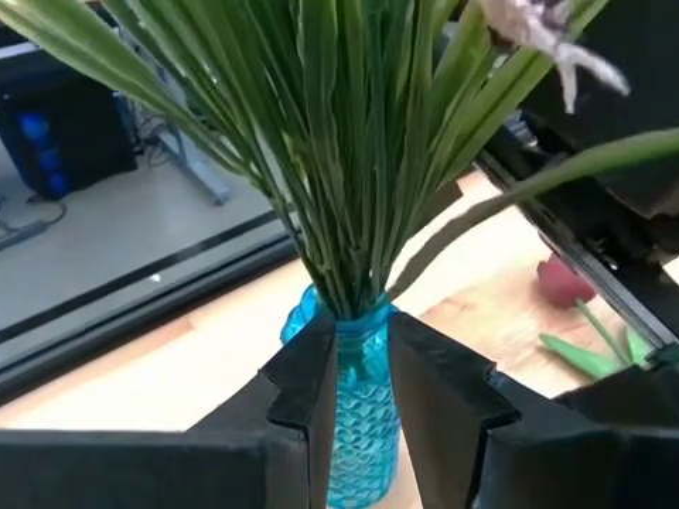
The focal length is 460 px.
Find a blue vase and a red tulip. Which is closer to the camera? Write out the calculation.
Blue vase: at (369, 475), depth: about 21.5 cm
Red tulip: at (563, 287), depth: about 33.8 cm
Comparison: 21.5 < 33.8
Answer: blue vase
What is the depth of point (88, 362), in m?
0.331
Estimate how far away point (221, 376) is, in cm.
31.9
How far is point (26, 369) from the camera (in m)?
0.311
